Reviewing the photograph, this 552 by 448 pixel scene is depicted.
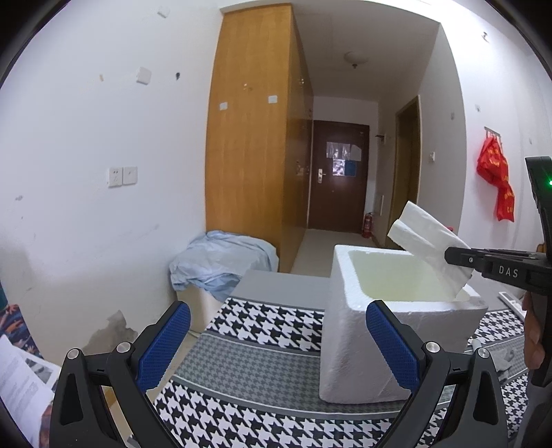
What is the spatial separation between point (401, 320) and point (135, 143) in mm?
1126

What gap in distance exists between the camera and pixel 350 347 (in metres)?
0.170

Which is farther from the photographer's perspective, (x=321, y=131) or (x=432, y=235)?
(x=321, y=131)

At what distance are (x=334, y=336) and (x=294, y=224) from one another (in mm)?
1941

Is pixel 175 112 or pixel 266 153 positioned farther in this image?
pixel 266 153

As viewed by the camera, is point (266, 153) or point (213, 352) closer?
point (213, 352)

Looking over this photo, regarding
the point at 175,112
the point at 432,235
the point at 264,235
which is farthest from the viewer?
the point at 264,235

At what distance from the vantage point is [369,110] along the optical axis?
3.103 metres

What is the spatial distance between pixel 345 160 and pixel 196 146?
9.667ft

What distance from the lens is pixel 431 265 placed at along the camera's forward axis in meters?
0.193

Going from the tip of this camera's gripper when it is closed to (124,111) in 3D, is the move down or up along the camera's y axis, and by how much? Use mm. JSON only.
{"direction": "up", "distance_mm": 610}

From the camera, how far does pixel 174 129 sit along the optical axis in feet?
3.319

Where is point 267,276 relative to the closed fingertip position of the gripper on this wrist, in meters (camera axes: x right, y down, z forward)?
(-0.027, 0.064, 0.431)

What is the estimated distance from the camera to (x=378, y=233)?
312.0 cm

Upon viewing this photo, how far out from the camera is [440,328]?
149 millimetres

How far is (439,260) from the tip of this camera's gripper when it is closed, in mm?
189

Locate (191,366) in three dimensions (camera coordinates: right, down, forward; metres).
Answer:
(-0.128, 0.188, 0.257)

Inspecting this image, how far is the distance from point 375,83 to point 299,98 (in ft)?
5.468

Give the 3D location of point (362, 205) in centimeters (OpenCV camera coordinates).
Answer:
(155.4, -62.9, 364.9)

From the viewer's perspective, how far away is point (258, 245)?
55.20 inches

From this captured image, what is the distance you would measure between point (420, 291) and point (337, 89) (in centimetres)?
370.8

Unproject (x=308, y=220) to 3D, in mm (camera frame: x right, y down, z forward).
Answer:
(585, -370, 3939)

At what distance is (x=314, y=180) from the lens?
371.4cm

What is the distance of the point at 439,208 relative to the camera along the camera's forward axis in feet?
4.414

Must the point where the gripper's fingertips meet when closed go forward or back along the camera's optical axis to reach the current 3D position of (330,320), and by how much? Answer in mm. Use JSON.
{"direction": "forward", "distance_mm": 121}

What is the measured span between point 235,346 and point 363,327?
0.750 feet

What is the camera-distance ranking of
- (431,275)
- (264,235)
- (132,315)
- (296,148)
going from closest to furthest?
1. (431,275)
2. (132,315)
3. (264,235)
4. (296,148)
